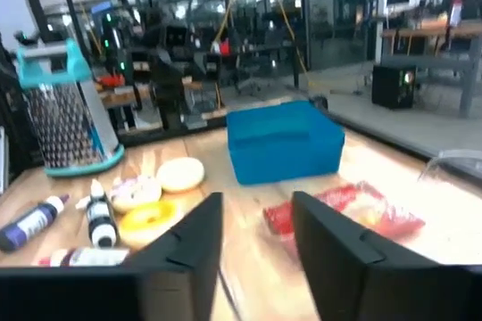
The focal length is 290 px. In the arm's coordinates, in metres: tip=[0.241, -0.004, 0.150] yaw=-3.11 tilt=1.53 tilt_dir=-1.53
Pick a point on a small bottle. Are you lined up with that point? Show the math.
Small bottle: pixel (12, 236)
Where the gripper would land if lowered vertically: below the picture
Gap right in the picture ≈ -0.332 m
Gap up in the picture ≈ 0.212 m
Picture right, in the arm's axes = (cos(yaw), sin(yaw)) = (cos(-3.11), sin(-3.11)) = (-1.000, -0.032)
Picture up, in the arm's axes = (-sin(yaw), cos(yaw)) = (0.032, -1.000)
Move = gap right × picture right + gap up × picture up = -0.332 × (-1.000, -0.032) + 0.212 × (0.032, -1.000) = (0.339, -0.201) m
Target = tip + move = (0.241, -0.004) + (0.339, -0.201) = (0.580, -0.205) m
Distance to move = √(0.339² + (-0.201)²) = 0.394 m
Lined up (within 0.02 m)? 0.394 ≥ 0.02, so no
